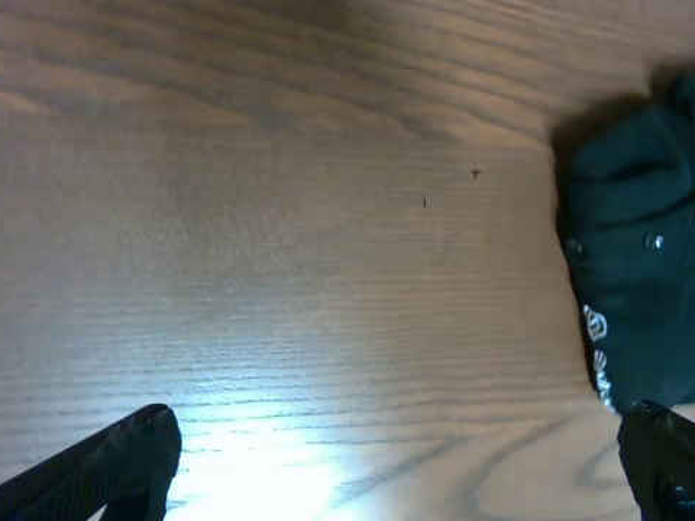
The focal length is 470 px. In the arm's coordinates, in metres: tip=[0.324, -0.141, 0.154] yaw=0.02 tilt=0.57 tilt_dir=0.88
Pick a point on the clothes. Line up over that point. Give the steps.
Clothes: at (674, 246)
Spot straight below the gripper: (278, 313)
Offset right in the image ≈ 0.223 m
Offset up in the image ≈ 0.038 m
Image right, in the arm's axes = (cos(yaw), sin(yaw)) = (cos(0.02), sin(0.02)) = (1.000, 0.020)
Image up, in the arm's axes = (-sin(yaw), cos(yaw)) = (-0.020, 1.000)
Move = offset right · image right + offset up · image up = 0.223 · (1.000, 0.020) + 0.038 · (-0.020, 1.000) = (0.222, 0.042) m
Target = tip + move = (0.324, -0.141) + (0.222, 0.042) = (0.546, -0.099) m
Length of the move = √(0.222² + 0.042²) = 0.226 m
Lined up already (within 0.02 m)? 0.226 ≥ 0.02, so no
